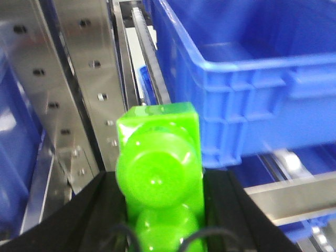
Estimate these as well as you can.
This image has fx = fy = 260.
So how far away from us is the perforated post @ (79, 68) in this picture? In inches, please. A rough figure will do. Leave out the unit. 12
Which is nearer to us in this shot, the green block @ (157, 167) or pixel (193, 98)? green block @ (157, 167)
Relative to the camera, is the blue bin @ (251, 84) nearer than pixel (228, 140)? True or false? True
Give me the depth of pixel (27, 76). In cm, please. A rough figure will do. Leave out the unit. 29
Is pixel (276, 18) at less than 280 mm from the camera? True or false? False
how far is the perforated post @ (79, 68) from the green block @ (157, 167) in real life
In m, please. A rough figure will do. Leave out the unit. 0.25
